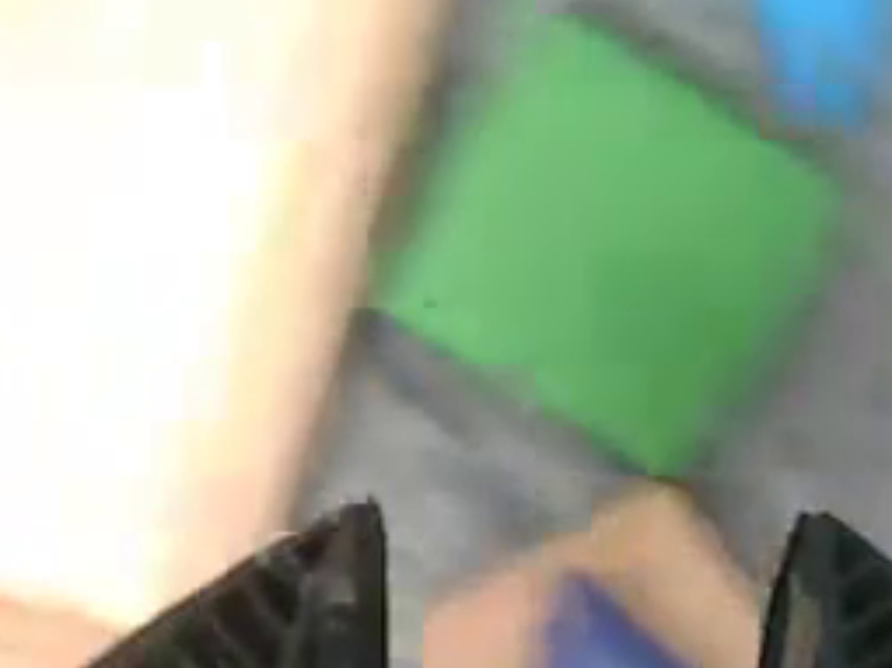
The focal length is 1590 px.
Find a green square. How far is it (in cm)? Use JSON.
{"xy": [613, 246], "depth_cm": 15.8}
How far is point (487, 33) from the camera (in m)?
0.161
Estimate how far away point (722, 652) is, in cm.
17.9
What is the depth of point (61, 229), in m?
0.163
